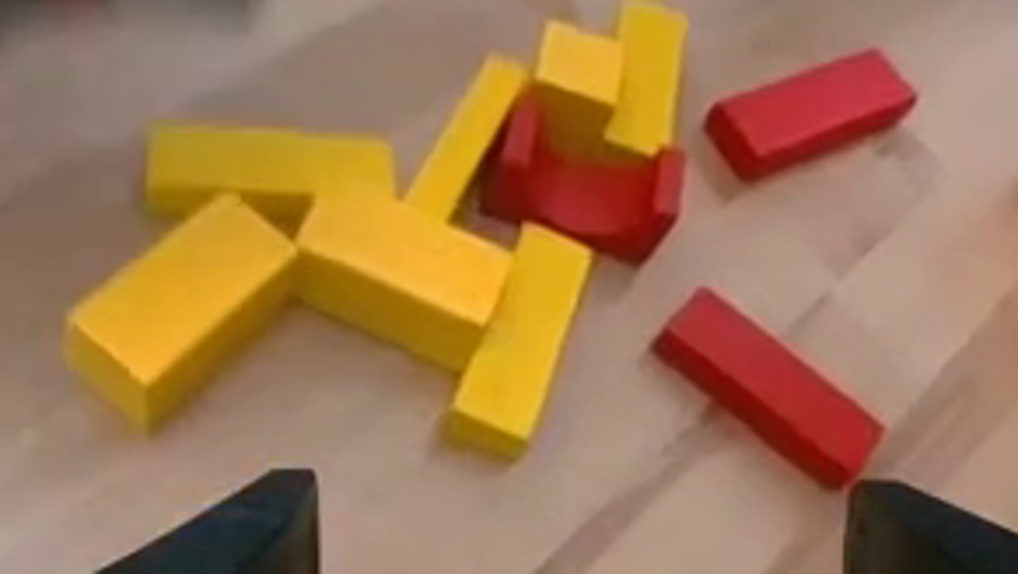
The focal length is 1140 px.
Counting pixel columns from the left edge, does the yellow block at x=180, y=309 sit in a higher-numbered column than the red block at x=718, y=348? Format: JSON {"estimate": "no"}
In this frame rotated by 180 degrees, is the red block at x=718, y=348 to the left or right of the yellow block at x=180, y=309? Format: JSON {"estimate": "left"}
